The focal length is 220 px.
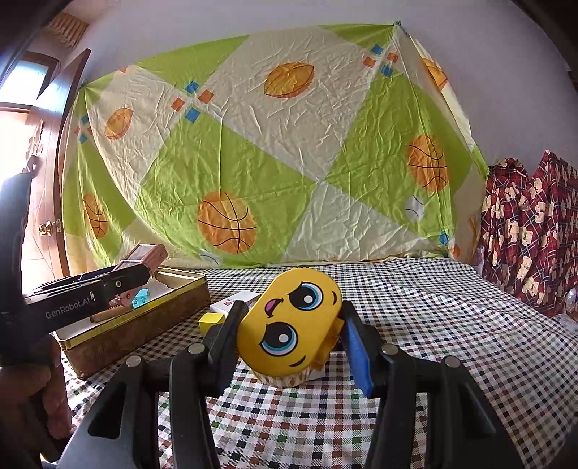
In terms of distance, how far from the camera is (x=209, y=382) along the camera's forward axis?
2.51 inches

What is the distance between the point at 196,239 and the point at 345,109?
0.52 meters

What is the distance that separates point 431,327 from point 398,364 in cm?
23.6

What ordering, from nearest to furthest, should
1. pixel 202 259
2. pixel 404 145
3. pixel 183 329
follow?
pixel 183 329, pixel 404 145, pixel 202 259

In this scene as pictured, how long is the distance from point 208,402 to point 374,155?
0.57m

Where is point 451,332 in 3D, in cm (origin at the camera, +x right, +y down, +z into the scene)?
(20.5, 10.7, 21.6)

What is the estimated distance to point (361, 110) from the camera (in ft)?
1.55

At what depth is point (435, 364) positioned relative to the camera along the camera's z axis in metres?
0.07

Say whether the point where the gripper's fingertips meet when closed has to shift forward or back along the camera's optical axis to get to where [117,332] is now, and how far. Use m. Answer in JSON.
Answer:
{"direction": "forward", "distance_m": 0.067}

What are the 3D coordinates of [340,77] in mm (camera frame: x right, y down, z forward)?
(131, -461, 457)

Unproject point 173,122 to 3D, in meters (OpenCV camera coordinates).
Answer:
(-0.328, -0.351, 0.483)

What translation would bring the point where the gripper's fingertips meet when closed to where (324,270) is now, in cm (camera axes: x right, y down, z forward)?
(7.7, 1.5, 39.0)

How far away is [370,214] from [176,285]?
0.48m

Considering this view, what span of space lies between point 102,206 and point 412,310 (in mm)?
882

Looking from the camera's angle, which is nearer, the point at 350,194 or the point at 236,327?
the point at 236,327

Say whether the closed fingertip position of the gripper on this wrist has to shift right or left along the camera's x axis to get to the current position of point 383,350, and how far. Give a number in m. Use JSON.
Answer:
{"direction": "right", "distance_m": 0.035}

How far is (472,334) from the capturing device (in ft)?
0.64

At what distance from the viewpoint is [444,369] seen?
0.06m

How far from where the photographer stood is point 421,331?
0.23m

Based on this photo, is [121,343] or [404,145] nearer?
[121,343]

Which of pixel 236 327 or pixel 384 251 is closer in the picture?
pixel 236 327

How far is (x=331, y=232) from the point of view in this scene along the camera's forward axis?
21.00 inches

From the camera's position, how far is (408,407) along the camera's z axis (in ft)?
0.15

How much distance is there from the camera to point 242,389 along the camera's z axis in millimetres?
174

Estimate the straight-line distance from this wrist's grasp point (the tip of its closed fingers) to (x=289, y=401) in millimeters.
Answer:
100

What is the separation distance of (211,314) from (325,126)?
0.48 meters

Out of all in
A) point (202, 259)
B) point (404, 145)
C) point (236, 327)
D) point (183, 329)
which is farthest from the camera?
point (202, 259)
